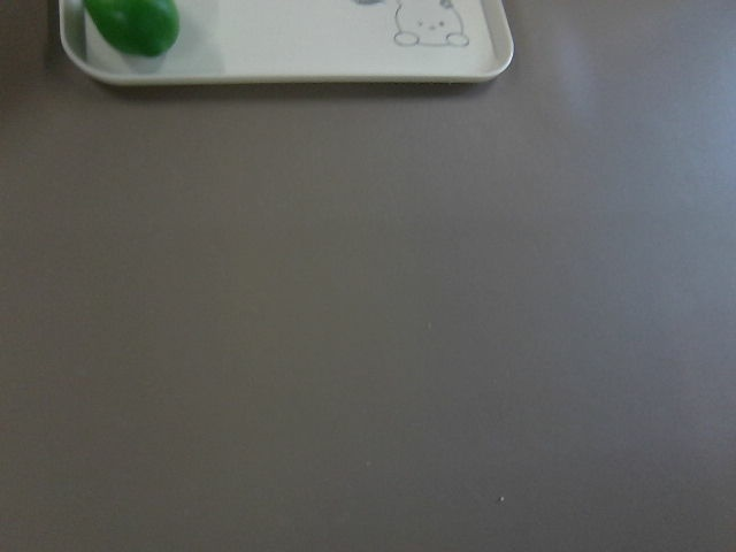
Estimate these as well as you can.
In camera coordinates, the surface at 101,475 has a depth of 26 centimeters.
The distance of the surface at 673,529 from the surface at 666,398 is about 8 centimeters.
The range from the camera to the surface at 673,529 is 32 centimeters.
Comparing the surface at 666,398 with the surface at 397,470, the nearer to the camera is the surface at 397,470.
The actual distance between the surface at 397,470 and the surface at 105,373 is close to 16 centimeters.
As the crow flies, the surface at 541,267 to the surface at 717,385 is 14 centimeters.
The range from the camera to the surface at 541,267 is 34 centimeters.
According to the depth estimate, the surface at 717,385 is 35 centimeters from the camera.
